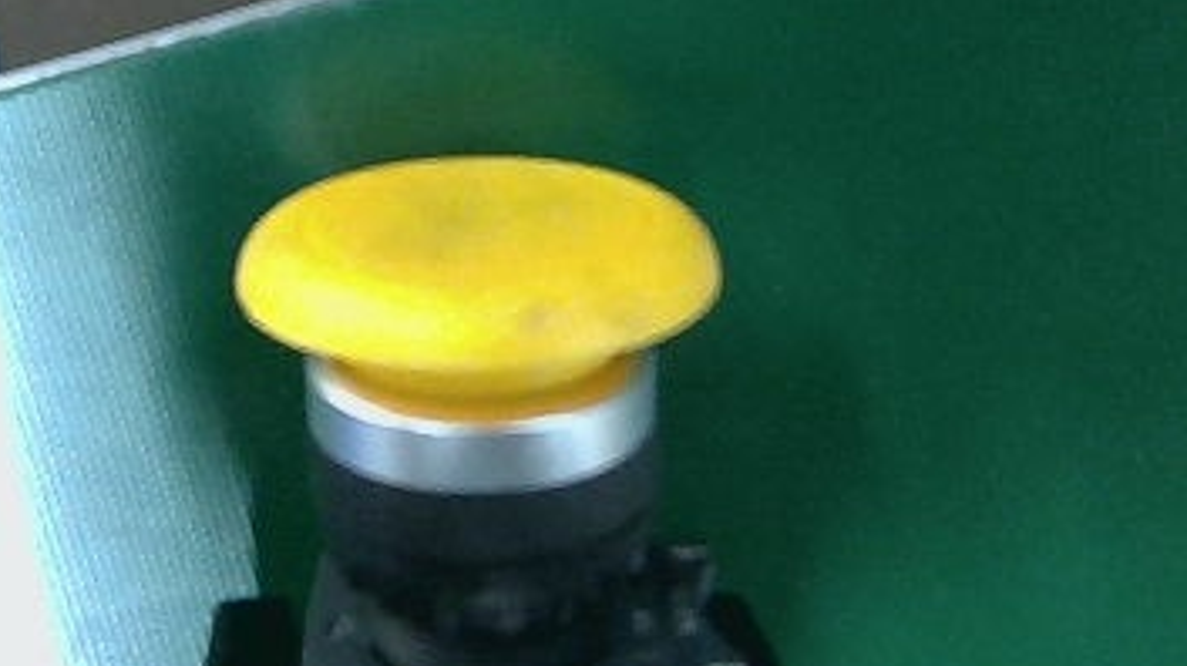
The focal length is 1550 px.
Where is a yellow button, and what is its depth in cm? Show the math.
Location: (479, 290)
Edges: (237, 289), (717, 289)
Span in the image = 717 - 237 = 480 px
True span ≈ 4.3 cm
Depth = focal length * true span / span in the image = 1550 * 4.3 / 480 = 13.9 cm
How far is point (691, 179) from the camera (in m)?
0.149
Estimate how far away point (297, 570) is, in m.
0.157
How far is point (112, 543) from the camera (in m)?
0.157
